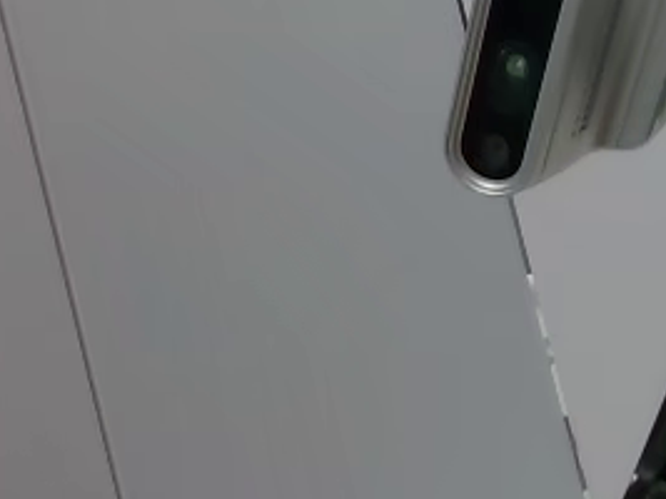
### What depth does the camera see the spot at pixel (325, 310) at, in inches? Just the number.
28.7

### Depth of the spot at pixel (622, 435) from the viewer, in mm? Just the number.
921

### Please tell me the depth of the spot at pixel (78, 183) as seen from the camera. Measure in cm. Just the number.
59.2

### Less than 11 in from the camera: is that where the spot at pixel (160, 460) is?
no

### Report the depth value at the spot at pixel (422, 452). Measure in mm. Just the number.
775

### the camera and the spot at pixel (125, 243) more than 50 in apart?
no

